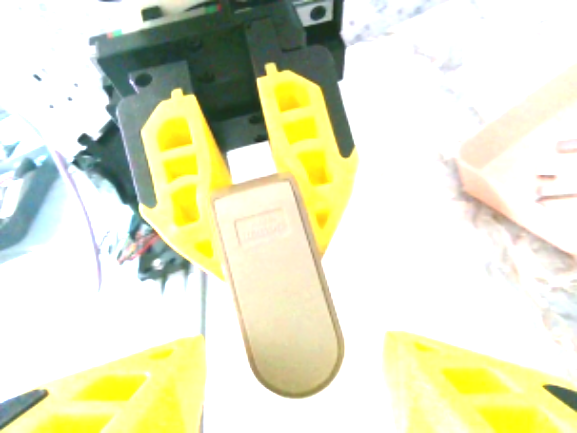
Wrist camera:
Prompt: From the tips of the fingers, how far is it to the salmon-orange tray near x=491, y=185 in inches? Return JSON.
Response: {"result_in": 9.8}

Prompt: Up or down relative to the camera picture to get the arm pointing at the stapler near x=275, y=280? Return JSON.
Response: {"result": "up"}

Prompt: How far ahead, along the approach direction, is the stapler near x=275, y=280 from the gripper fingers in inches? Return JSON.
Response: {"result_in": 0.5}

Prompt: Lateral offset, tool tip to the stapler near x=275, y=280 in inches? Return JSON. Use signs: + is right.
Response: {"right_in": -0.2}

